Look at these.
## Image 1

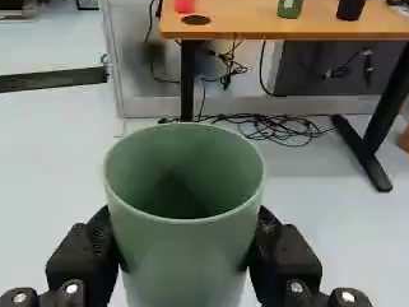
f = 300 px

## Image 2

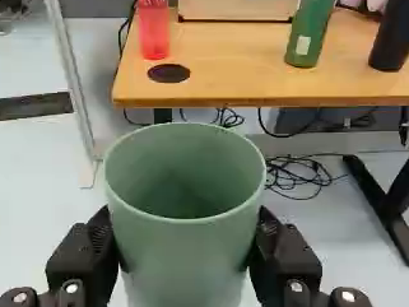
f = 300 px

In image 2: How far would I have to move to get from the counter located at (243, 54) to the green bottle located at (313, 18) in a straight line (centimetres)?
Roughly 17 cm in a straight line.
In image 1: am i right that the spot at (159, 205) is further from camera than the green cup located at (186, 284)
Yes
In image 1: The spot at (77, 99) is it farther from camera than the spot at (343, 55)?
Yes
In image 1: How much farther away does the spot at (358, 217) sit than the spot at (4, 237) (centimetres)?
That's about 19 cm.
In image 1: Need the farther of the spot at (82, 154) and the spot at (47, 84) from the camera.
The spot at (47, 84) is further away.
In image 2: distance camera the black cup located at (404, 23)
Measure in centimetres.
Its depth is about 62 cm.
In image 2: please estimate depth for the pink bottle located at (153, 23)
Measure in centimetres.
63 cm from the camera.
